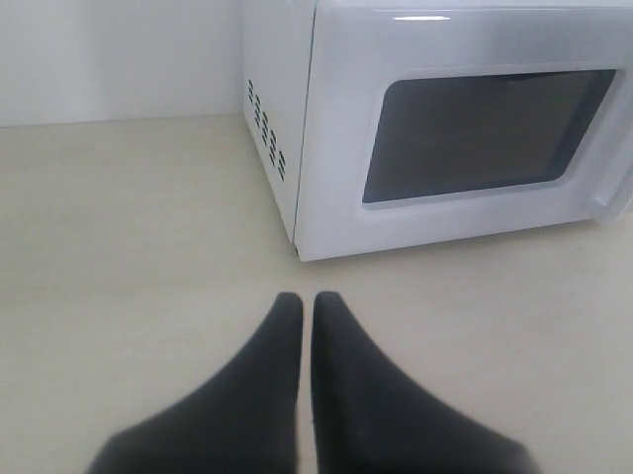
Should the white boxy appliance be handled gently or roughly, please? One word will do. Gently
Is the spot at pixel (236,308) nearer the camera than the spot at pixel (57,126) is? yep
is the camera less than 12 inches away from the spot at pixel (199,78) nope
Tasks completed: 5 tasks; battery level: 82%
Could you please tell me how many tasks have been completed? 5 tasks
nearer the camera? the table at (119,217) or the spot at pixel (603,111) spot at pixel (603,111)
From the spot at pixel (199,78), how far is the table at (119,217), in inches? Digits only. 8.8
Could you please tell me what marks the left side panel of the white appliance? Rows of small dark slots
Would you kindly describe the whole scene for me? A white appliance that looks like a microwave sits on a plain, pale surface, with a light wall behind it. Two dark gripper fingers reach in from the bottom of the view. The rest of the surface looks empty.
